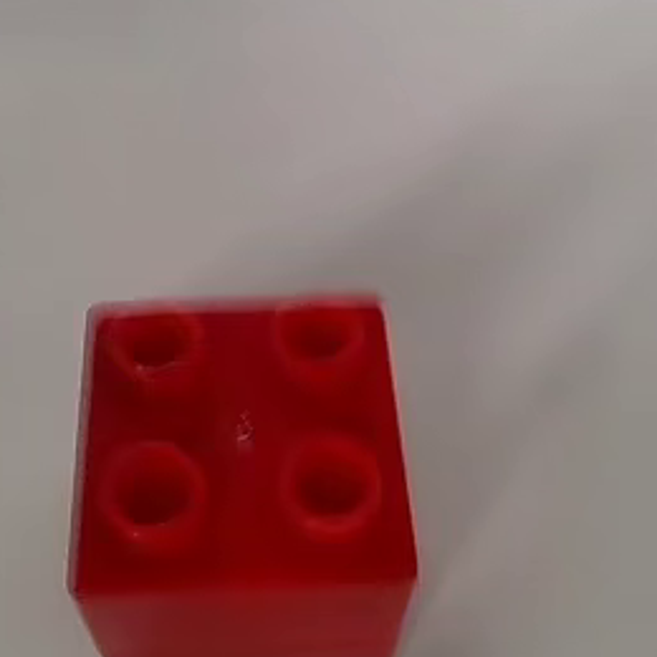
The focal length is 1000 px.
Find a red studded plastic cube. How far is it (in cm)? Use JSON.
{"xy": [241, 519], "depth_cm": 9.8}
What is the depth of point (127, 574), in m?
0.095
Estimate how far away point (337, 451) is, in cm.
10.1
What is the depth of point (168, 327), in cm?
10.9
